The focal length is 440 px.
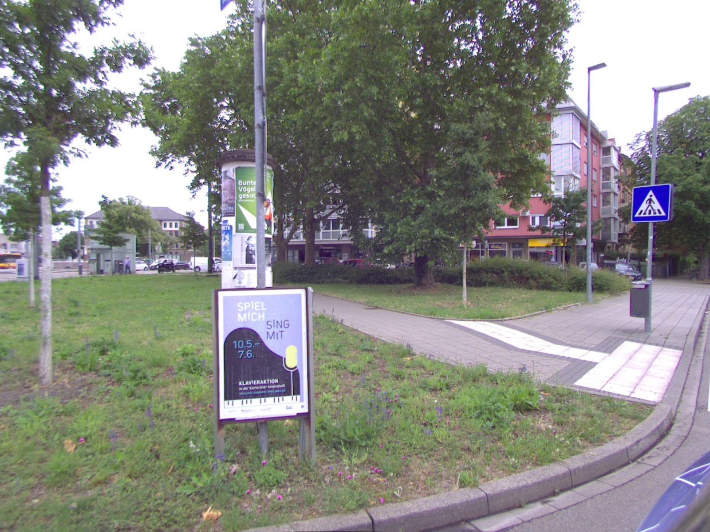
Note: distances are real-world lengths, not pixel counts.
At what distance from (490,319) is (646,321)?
3.99 metres

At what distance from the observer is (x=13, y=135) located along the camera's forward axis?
189 inches

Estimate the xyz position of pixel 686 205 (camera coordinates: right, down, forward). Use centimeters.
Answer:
(2773, -484, 3809)

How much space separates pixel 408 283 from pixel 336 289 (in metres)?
4.95

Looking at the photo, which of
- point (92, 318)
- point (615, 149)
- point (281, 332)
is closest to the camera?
point (281, 332)

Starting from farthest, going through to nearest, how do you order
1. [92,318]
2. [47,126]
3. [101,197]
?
1. [101,197]
2. [92,318]
3. [47,126]

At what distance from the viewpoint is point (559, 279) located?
22.5 m

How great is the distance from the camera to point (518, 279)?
22851 millimetres

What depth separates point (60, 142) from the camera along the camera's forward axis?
17.8 ft

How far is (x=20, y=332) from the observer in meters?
8.47

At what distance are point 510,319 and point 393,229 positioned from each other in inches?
288

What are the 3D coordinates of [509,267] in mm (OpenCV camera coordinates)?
(7859, 90, 22877)

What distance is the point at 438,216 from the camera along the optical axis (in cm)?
1425

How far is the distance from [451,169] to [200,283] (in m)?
17.3

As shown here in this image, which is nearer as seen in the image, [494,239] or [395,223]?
[395,223]

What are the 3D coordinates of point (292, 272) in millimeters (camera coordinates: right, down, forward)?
(-3896, 380, 27276)

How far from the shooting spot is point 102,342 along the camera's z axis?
21.7 ft

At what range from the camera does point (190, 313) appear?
1140 cm

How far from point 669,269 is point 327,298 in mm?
42510

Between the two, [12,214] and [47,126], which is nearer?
[47,126]

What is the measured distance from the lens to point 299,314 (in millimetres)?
10987

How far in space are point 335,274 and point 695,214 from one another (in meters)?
33.7

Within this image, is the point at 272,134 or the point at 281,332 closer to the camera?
the point at 272,134
